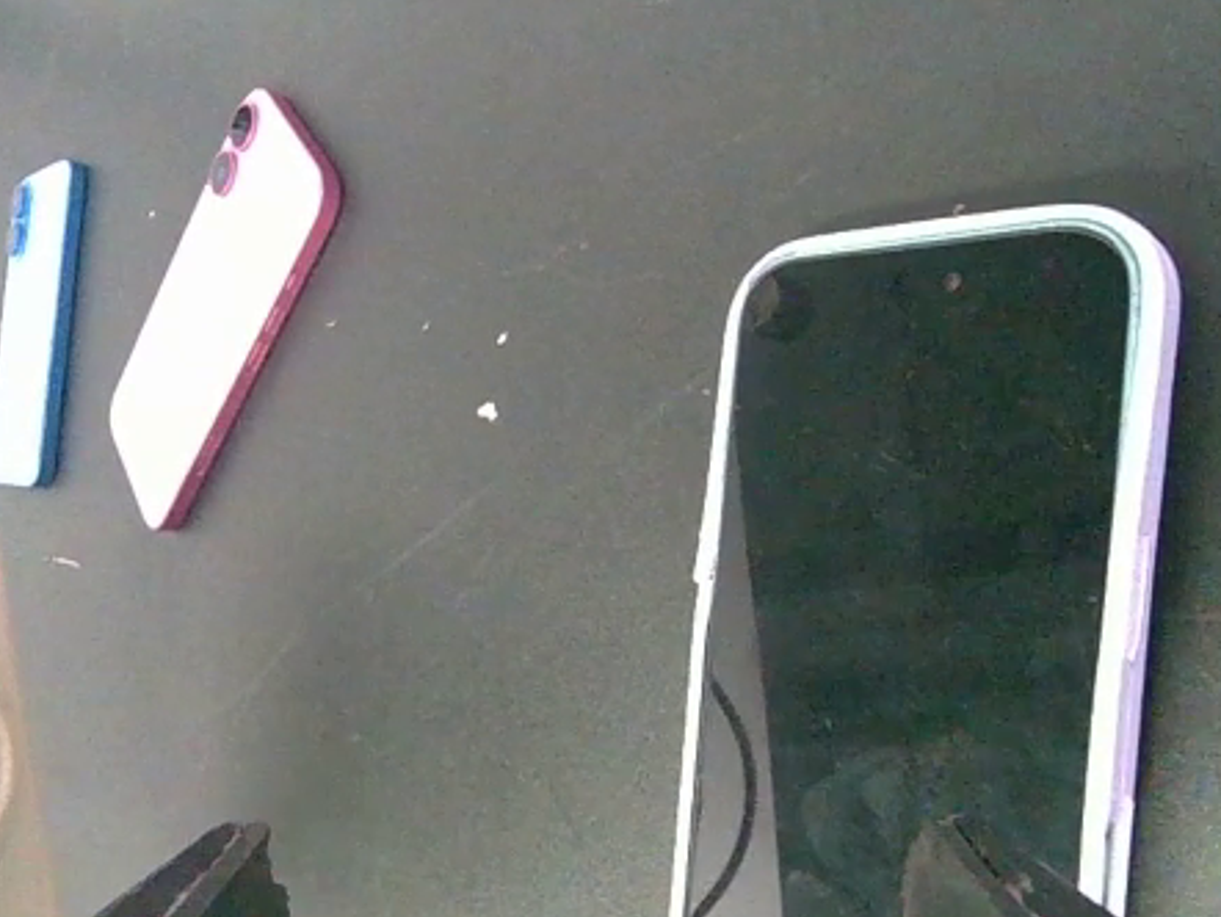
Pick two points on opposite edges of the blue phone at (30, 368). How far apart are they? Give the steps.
True span ≈ 14.4 cm
Endpoints: (19, 483), (51, 164)
Span in pixels = sqrt((51 - 19)^2 + (483 - 164)^2) = 321 px
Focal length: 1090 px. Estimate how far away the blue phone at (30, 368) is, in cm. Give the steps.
Depth = focal length * true span / span in pixels = 1090 * 14.4 / 321 = 48.9 cm
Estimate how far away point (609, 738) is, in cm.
22.8
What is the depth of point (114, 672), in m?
0.41
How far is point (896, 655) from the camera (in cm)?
17.1
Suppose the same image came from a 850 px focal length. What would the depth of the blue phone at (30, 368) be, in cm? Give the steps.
Depth = focal length * true span / span in pixels = 850 * 14.4 / 321 = 38.1 cm
